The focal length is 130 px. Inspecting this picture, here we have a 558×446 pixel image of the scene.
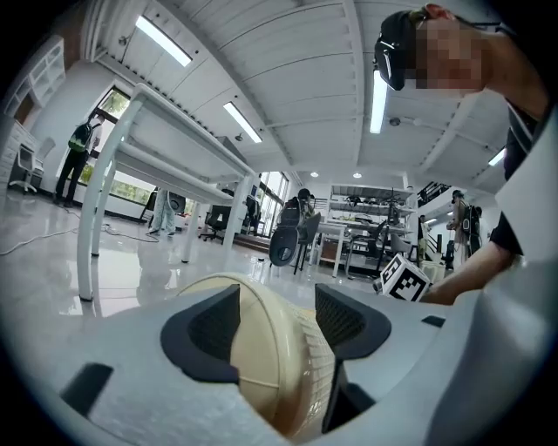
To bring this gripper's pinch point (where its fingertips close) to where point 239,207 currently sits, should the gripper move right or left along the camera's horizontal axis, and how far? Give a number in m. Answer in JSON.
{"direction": "left", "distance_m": 0.263}

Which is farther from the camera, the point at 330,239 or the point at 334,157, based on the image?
the point at 334,157

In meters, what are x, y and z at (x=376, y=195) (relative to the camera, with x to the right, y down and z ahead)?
(2.366, -0.598, 2.740)

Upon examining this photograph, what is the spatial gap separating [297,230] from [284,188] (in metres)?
4.831

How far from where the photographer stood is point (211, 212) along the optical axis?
2.716 metres

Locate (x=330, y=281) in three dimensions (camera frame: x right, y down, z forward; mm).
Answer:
(645, 763, 1474)

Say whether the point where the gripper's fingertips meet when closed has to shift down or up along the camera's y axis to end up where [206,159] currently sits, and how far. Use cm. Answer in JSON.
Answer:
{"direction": "up", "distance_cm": 42.5}

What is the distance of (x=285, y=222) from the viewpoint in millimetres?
1591

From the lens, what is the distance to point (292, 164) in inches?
161.63

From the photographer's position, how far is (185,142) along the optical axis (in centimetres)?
52.9

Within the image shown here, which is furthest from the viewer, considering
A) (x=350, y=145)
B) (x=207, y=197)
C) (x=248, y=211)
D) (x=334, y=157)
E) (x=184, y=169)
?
(x=248, y=211)

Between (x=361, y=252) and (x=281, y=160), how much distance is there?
374.0 centimetres

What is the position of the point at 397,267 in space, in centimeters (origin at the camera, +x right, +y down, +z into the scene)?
(21.0, 8.5, 17.9)

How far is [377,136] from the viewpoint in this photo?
220.7 centimetres

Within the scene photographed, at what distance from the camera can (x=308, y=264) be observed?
101.31 inches

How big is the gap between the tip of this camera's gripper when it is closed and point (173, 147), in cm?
92.6

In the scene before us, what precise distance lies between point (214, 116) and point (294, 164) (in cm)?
269.5

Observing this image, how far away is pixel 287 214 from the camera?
1.631m

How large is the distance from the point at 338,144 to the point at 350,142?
11.27 inches

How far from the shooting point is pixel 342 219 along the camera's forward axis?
106.17 inches

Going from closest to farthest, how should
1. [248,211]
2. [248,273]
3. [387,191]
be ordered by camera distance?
[248,273]
[387,191]
[248,211]

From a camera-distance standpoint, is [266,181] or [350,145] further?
[266,181]

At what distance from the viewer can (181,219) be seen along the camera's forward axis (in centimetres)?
297.1

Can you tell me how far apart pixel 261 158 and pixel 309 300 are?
14.811ft

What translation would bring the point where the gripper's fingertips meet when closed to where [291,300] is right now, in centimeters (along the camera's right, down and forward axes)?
(7.8, 48.2, 67.7)

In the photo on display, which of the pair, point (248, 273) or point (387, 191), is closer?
point (248, 273)

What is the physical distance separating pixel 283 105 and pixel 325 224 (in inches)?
96.82
